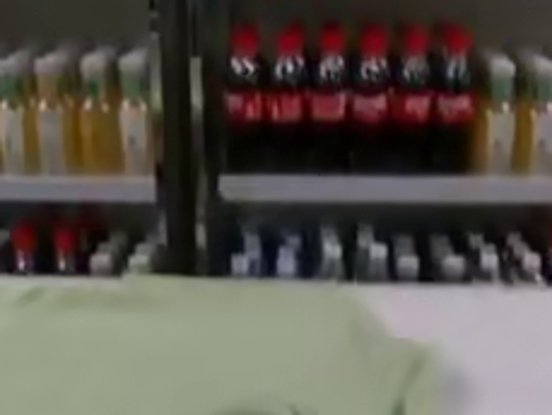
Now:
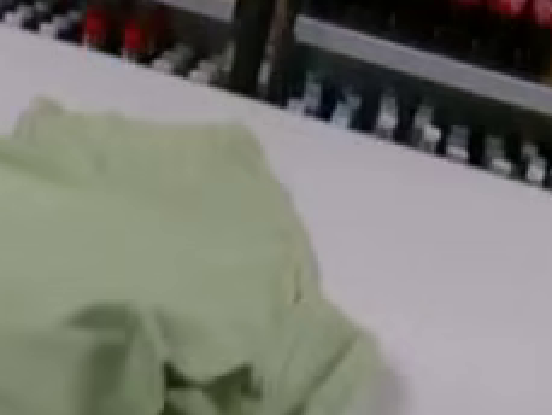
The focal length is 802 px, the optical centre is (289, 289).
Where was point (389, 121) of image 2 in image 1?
[334, 251]
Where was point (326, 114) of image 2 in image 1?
[271, 262]
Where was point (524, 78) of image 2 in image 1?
[448, 175]
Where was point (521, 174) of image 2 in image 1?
[476, 266]
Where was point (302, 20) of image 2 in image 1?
[224, 179]
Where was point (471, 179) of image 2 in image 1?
[429, 294]
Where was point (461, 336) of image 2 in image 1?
out of view
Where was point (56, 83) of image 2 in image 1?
out of view
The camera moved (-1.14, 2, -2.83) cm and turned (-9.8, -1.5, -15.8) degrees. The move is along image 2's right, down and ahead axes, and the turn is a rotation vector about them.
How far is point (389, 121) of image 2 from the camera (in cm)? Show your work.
In image 1: (334, 251)
Lens distortion: small
With the camera's turn undone = (334, 251) rotated by (9.8, 1.5, 15.8) degrees = (384, 130)
Disparity in y = 130 - 121 = 9 px, too small to triangulate
Estimated depth ≈ 141.8 cm
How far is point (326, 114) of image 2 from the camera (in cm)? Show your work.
In image 1: (271, 262)
Lens distortion: small
With the camera's turn undone = (271, 262) rotated by (9.8, 1.5, 15.8) degrees = (319, 123)
Disparity in y = 123 - 114 = 9 px, too small to triangulate
Estimated depth ≈ 149.2 cm
